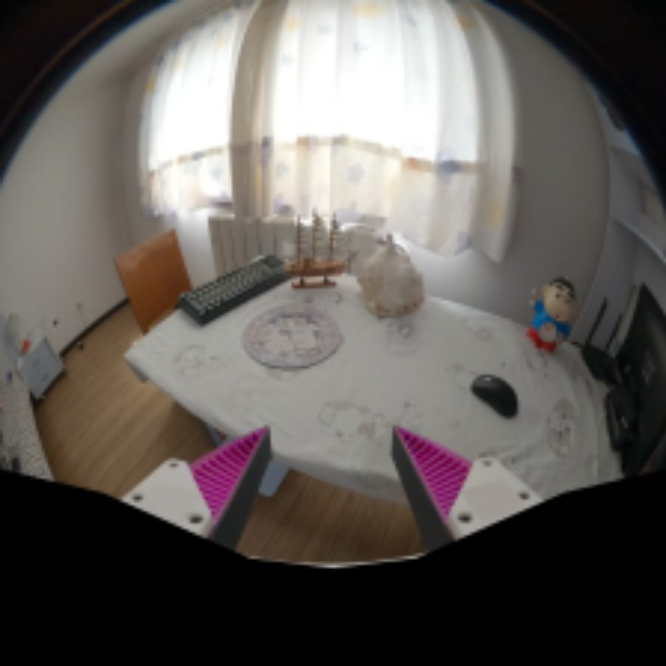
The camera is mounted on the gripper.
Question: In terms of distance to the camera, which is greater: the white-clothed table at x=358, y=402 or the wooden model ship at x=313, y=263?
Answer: The wooden model ship.

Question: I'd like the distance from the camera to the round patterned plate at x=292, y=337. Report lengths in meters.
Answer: 0.586 m.

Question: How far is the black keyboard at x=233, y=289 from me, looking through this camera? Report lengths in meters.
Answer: 0.667 m.

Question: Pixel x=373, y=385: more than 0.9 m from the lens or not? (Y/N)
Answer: N.

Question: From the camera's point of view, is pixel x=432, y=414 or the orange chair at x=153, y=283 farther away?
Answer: The orange chair at x=153, y=283.

